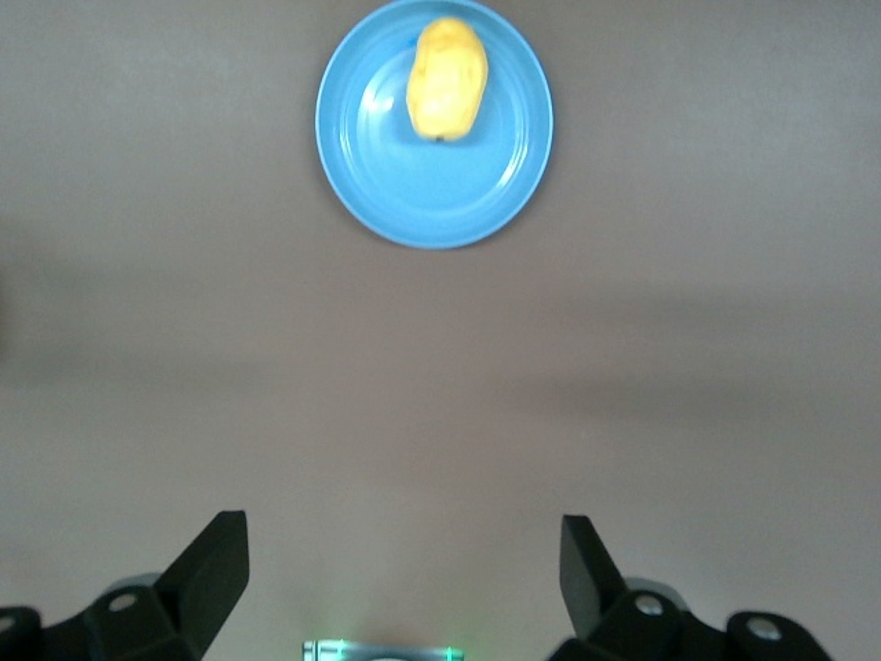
For the arm to point straight at the plate near (423, 193), its up/down shift in the gripper's own frame is 6 inches up.
The distance between the lens and the plate near (423, 193) is 19 inches.
